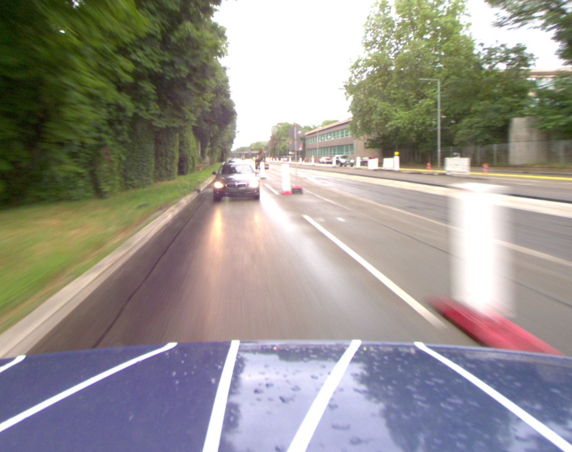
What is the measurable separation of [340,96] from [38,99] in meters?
51.9

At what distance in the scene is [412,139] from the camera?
5800cm

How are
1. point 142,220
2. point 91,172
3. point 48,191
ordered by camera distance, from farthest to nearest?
1. point 91,172
2. point 48,191
3. point 142,220

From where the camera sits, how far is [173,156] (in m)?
21.7

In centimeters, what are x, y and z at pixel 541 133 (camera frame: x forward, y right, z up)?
(3360, 2180, 835)

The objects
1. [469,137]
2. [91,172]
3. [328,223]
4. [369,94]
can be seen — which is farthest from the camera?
[369,94]

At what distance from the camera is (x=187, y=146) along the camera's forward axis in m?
28.7

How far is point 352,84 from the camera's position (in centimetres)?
5344

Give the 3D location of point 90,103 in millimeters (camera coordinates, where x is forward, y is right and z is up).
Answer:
(9487, -5829, 3581)

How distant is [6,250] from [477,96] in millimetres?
49934

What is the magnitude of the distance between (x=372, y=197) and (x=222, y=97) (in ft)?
107

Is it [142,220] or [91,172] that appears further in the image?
[91,172]

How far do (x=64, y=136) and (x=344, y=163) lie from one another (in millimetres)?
45291

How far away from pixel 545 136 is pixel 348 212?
33984 mm

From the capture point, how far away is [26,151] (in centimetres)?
1033

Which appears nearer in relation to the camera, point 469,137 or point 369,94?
point 469,137

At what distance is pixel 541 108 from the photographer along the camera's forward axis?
113ft

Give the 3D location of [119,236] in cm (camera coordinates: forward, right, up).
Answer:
(684, -333, -21)

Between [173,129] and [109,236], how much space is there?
42.8ft

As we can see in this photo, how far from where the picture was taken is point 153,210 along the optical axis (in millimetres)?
9748

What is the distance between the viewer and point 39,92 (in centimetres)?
825

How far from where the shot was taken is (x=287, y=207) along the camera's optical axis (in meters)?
12.9

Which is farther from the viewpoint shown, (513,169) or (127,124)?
(513,169)
